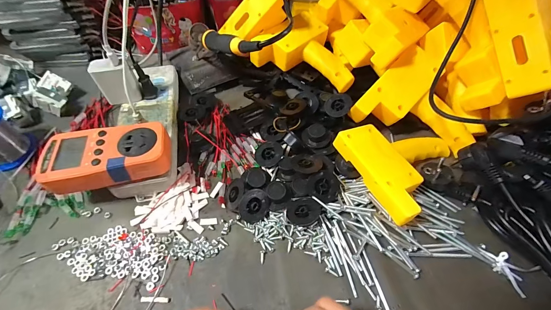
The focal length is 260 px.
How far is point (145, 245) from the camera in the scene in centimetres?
28.6

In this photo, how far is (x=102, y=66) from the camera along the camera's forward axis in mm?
355

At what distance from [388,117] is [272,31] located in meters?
0.24

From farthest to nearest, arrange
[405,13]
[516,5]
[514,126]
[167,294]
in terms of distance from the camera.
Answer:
[405,13] → [514,126] → [516,5] → [167,294]

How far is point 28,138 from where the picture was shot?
385mm

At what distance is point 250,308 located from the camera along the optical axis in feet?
0.83

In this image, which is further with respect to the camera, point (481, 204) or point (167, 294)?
point (481, 204)

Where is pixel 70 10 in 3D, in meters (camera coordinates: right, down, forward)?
(-0.365, -0.256, 0.461)

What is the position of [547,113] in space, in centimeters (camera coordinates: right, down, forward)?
(31.0, -4.7, 30.1)

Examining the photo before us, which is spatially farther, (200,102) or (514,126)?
(200,102)

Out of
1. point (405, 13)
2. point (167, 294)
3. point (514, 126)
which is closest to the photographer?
point (167, 294)

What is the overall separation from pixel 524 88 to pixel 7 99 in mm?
697

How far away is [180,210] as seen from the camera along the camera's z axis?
0.31 metres

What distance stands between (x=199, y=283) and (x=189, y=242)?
0.04 metres

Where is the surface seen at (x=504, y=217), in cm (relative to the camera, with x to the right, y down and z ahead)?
(25.8, 7.0, 29.6)

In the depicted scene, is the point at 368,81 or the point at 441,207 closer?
the point at 441,207

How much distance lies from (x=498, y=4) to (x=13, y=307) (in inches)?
24.45

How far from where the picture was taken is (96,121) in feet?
1.32

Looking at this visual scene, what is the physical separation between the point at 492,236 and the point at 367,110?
20.8 centimetres

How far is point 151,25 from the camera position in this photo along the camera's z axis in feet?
1.63

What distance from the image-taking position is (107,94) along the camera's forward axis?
376mm

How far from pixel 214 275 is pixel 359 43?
38.8 centimetres

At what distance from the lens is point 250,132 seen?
15.50 inches
